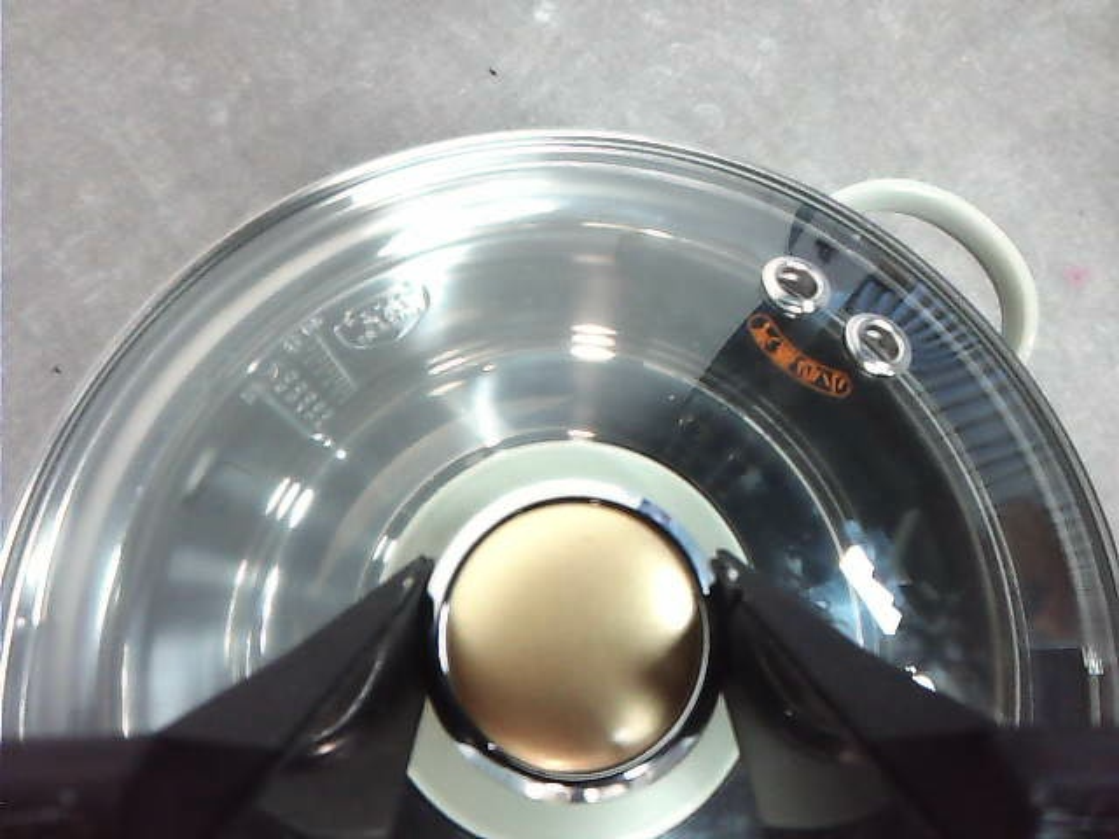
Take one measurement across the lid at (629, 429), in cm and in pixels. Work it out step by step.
Real size ~ 22.7 cm
Edges: (56, 437), (1056, 424)
Apparent size = sqrt((1056 - 56)**2 + (437 - 424)**2) = 1000 px
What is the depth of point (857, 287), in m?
0.199
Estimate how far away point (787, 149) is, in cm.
36.5
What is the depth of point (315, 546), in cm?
20.9
